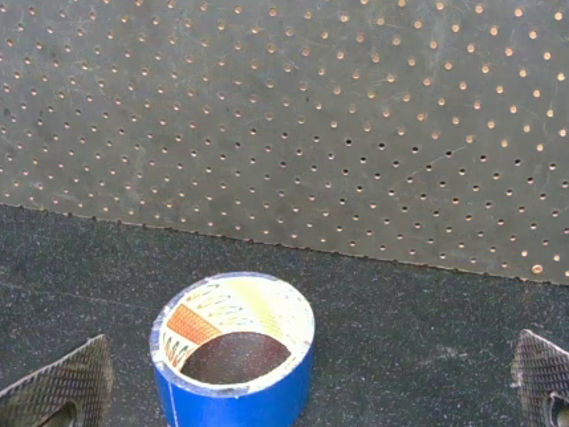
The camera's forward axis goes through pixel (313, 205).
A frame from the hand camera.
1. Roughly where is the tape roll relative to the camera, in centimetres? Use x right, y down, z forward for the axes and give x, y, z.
(-5.3, 8.1, 29.0)
